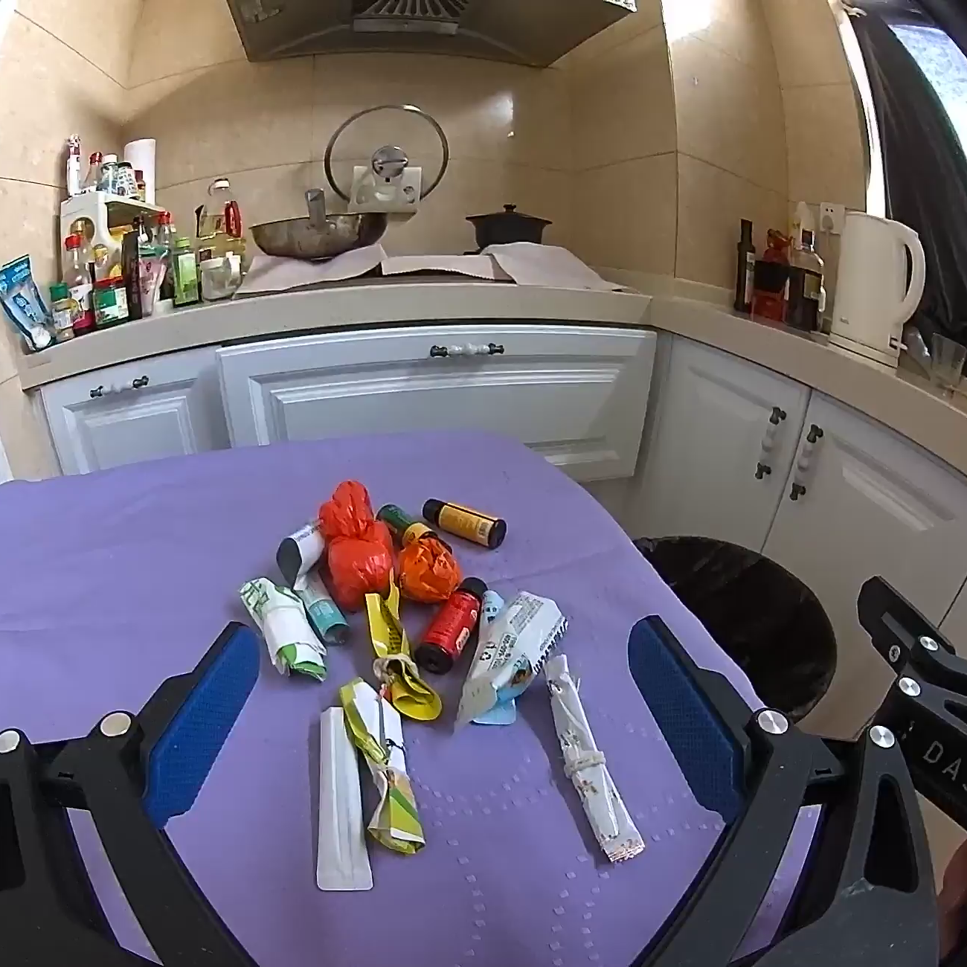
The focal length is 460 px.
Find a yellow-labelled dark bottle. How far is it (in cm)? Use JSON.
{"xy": [465, 524], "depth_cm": 35.4}
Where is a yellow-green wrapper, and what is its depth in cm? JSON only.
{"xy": [384, 773], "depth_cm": 17.6}
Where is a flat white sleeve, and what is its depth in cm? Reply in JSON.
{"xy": [343, 803], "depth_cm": 16.8}
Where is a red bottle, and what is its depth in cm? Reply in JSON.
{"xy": [452, 625], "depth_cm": 25.3}
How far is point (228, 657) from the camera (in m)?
0.093
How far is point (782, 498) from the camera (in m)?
0.565
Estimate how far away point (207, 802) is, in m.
0.164
